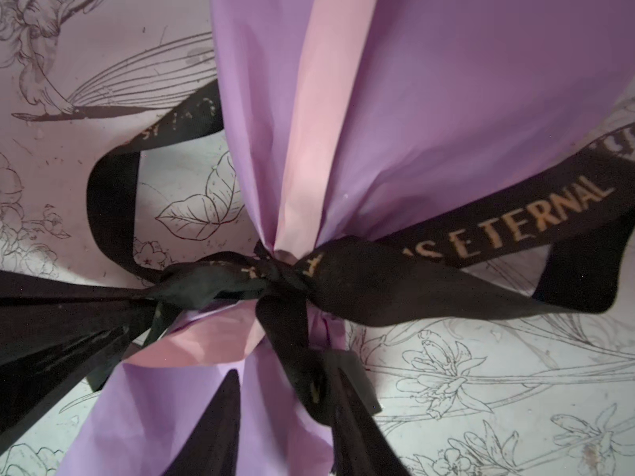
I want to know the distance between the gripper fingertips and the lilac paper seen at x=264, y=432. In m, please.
0.016 meters

